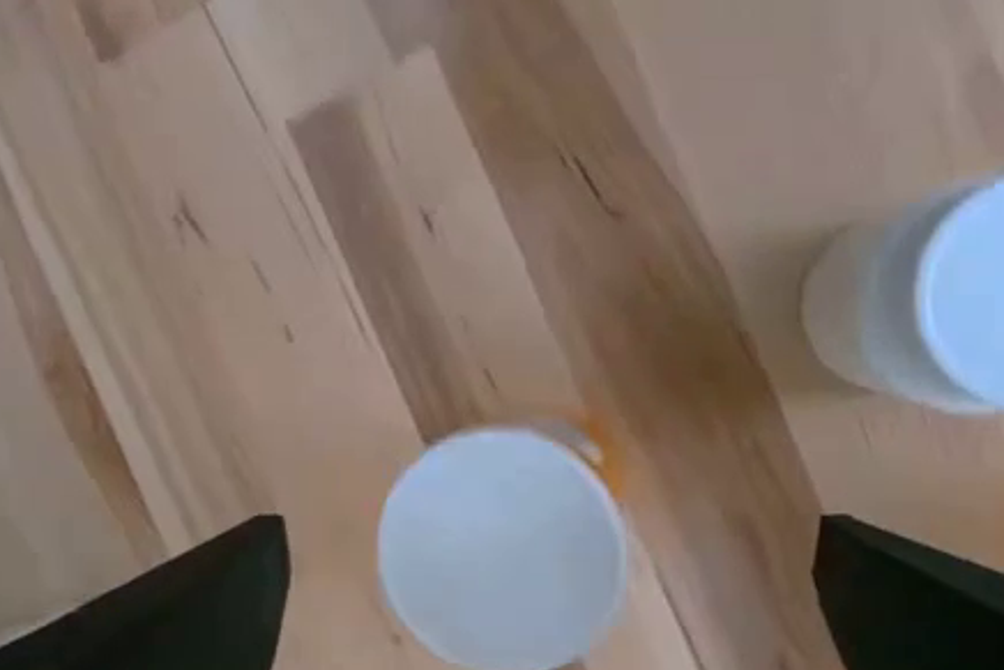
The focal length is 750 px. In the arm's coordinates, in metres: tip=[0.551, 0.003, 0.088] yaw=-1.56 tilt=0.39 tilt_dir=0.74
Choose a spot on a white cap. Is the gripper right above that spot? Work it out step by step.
White cap: pixel (500, 549)
Where the gripper would land: (582, 515)
Gap right in the image ≈ -0.014 m
Gap up in the image ≈ -0.007 m
Image right, in the arm's axes = (cos(yaw), sin(yaw)) = (cos(-1.56), sin(-1.56)) = (0.011, -1.000)
Image up, in the arm's axes = (-sin(yaw), cos(yaw)) = (1.000, 0.011)
Move = gap right × image right + gap up × image up = -0.014 × (0.011, -1.000) + (-0.007) × (1.000, 0.011) = (-0.007, 0.014) m
New position = tip + move = (0.551, 0.003) + (-0.007, 0.014) = (0.544, 0.017) m
Length of the move = √((-0.007)² + 0.014²) = 0.016 m
Lined up (within 0.02 m)? 0.016 < 0.02, so yes
